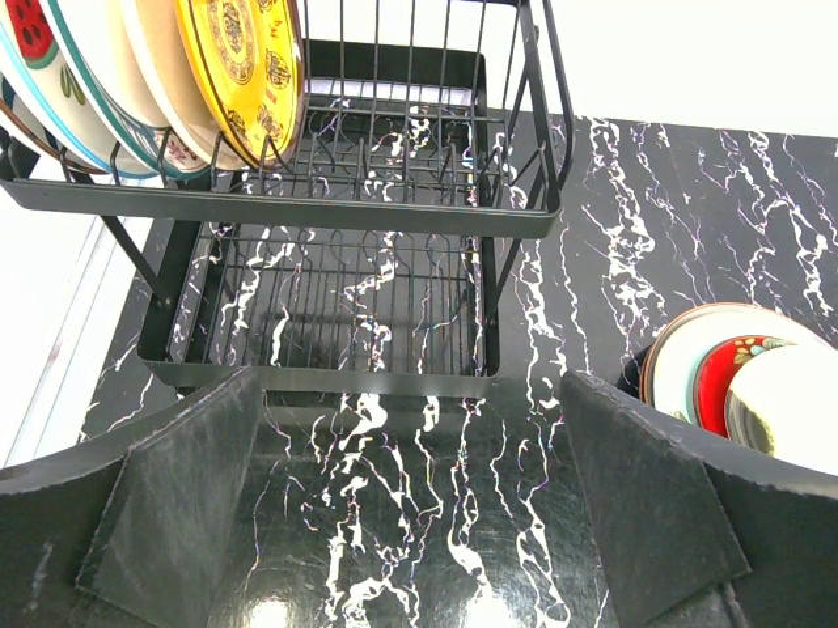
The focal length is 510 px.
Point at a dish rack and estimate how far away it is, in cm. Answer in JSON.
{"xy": [312, 271], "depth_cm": 51.0}
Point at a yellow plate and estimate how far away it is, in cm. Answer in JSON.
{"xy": [240, 42], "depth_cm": 27.5}
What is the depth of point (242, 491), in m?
0.403
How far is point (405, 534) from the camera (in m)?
0.398
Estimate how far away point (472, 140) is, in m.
0.608
